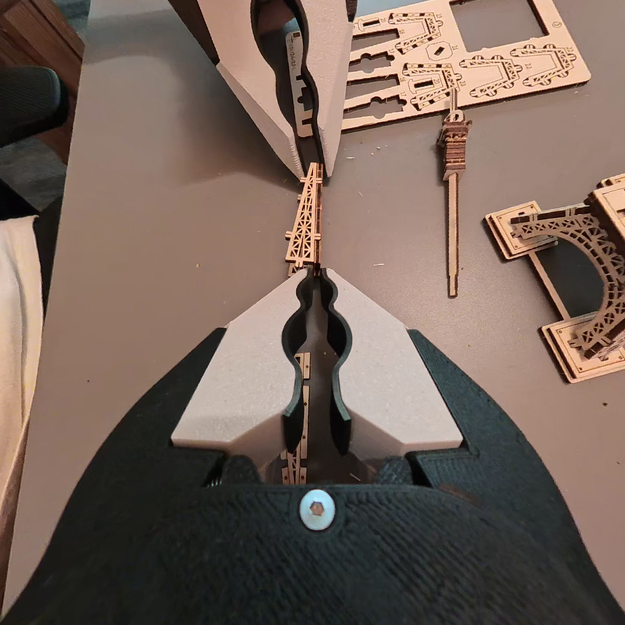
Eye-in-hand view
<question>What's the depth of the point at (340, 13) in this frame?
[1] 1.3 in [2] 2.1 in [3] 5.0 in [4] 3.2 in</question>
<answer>[3] 5.0 in</answer>
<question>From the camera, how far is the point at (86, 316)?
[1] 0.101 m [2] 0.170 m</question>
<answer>[2] 0.170 m</answer>
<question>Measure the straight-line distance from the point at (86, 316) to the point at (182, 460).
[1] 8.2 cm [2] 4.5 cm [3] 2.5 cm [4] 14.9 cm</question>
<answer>[4] 14.9 cm</answer>
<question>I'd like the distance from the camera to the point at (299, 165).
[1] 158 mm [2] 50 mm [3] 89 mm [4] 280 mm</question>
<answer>[1] 158 mm</answer>
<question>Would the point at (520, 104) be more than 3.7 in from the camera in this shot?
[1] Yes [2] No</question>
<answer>[1] Yes</answer>
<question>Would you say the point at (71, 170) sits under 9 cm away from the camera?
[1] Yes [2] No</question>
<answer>[2] No</answer>
